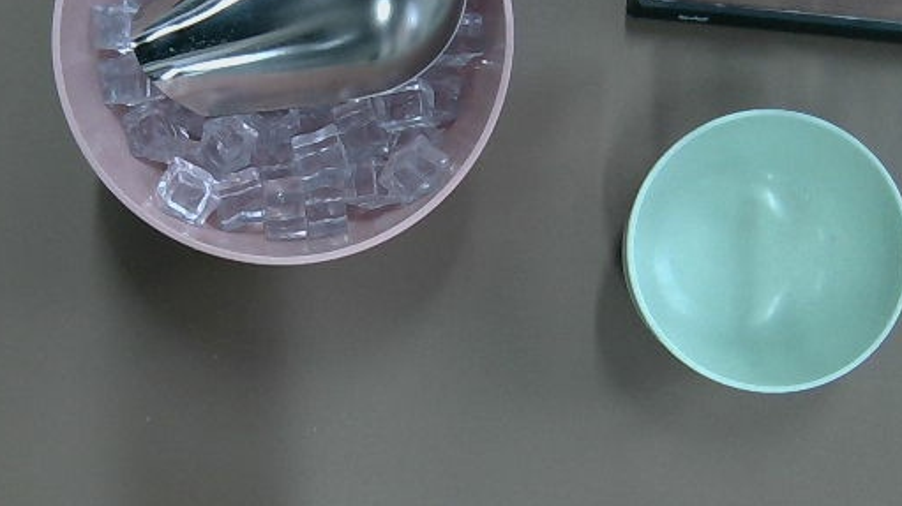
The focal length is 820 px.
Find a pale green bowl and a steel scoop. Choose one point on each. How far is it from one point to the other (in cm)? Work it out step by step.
Pale green bowl: pixel (765, 240), depth ≈ 43.3 cm
Steel scoop: pixel (338, 4), depth ≈ 33.7 cm
Difference in the image plane ≈ 24.4 cm
Depth difference = 43.3 − 33.7 = 9.6 cm
Straight-line distance = √(difference in the image plane² + depth difference²) = √(24.4² + 9.6²) = 26.2 cm
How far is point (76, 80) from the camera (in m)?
0.36
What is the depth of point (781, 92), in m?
0.44
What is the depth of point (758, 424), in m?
0.43
